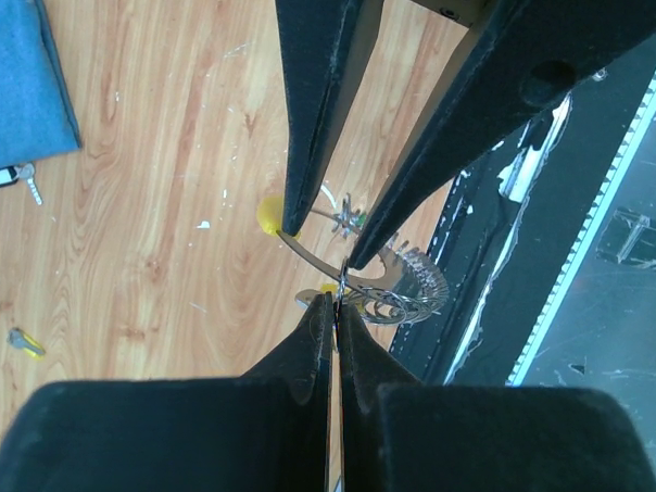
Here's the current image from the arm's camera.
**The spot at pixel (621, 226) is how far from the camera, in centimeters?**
approx. 36.2 centimeters

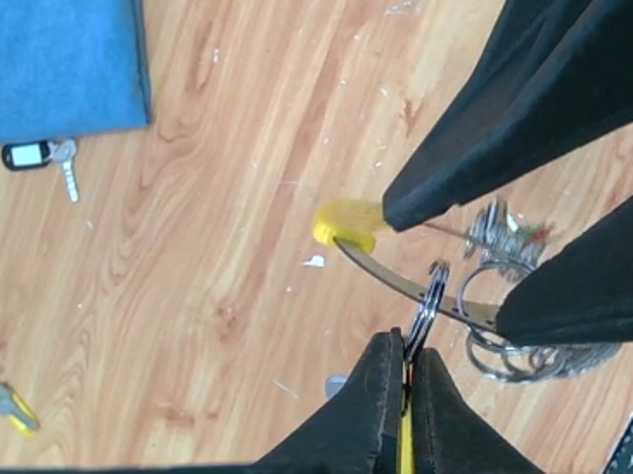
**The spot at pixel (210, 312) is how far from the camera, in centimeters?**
approx. 50.5 centimeters

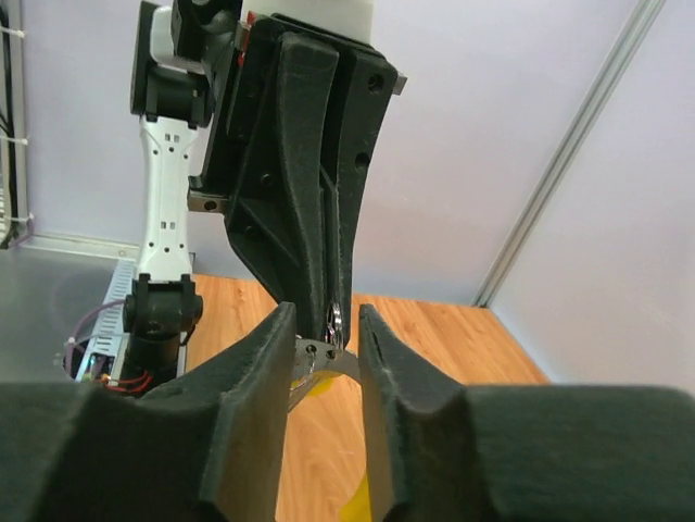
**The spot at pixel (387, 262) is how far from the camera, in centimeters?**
approx. 98.3 centimeters

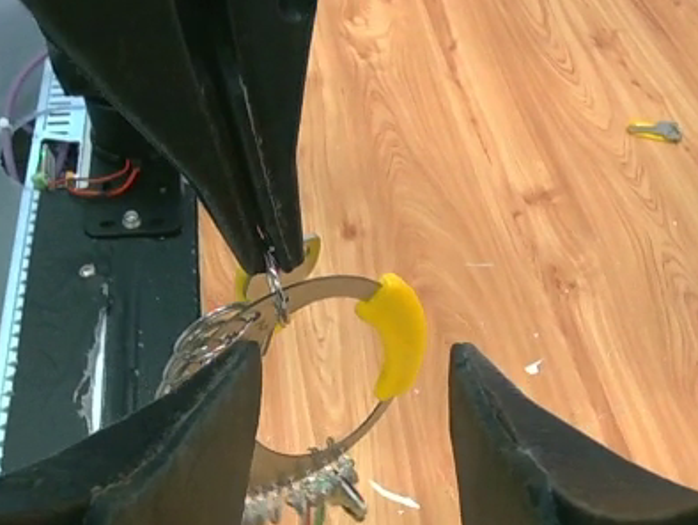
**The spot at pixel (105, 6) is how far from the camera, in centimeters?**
approx. 9.4 centimeters

